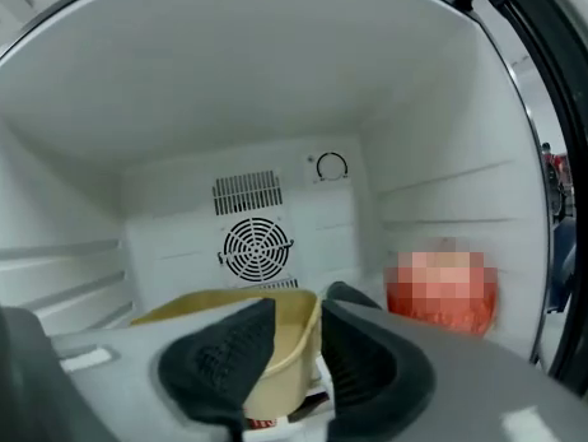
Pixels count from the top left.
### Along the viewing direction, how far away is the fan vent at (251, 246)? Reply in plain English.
About 23.8 cm.

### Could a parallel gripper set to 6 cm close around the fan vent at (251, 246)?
no

